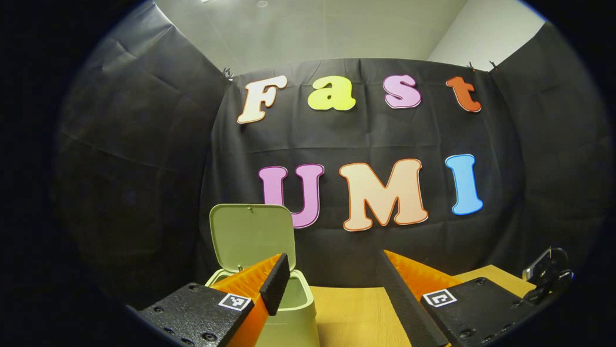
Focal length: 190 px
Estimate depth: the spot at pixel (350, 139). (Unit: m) It's 0.744 m away.
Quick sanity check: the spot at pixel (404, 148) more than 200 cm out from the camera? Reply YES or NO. NO.
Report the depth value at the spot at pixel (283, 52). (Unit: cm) 176.4 cm from the camera.
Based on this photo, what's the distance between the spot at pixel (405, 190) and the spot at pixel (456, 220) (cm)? ~27.9 cm
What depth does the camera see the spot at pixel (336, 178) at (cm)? Depth: 72.5 cm.
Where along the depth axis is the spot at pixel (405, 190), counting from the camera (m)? Around 0.645 m.
